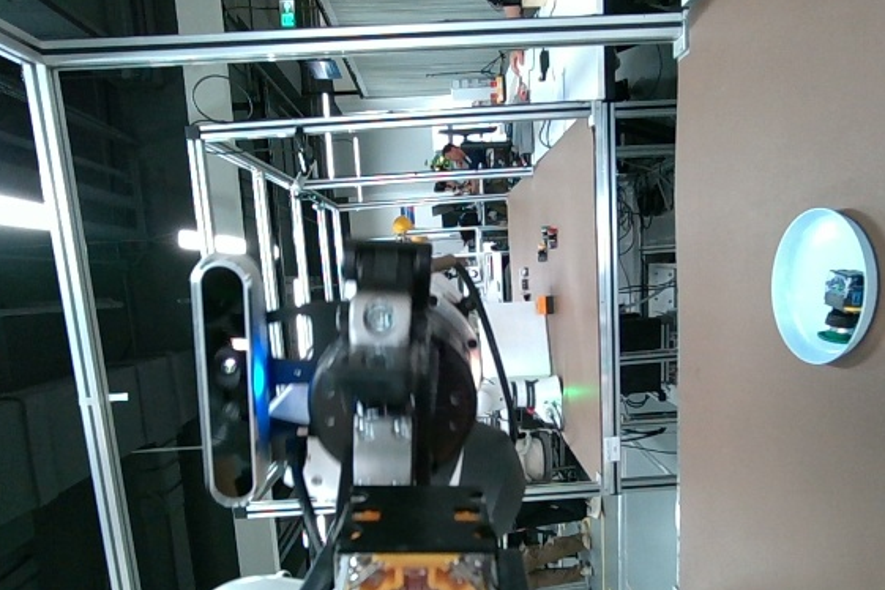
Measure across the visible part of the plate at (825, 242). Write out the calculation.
Real span ≈ 18.0 cm
Edges: (825, 209), (825, 363)
Span in pixels = 363 - 209 = 154 px
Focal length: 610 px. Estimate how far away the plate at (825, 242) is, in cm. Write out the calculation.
Depth = focal length · real span / span in pixels = 610 · 18.0 / 154 = 71.3 cm
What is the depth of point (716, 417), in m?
1.058
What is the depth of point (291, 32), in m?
1.077
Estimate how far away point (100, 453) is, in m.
1.195
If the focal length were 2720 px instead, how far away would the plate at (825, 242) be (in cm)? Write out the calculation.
Depth = focal length · real span / span in pixels = 2720 · 18.0 / 154 = 317.9 cm
